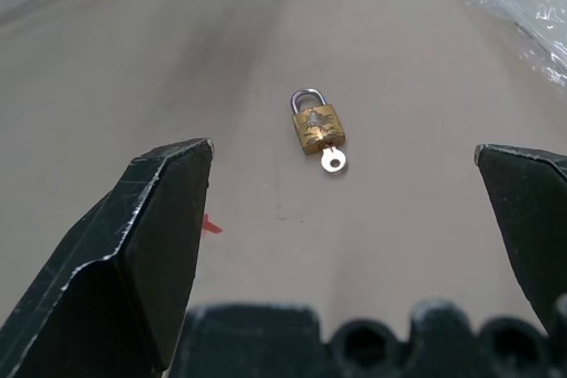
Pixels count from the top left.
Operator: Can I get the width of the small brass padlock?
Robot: 2.3 cm
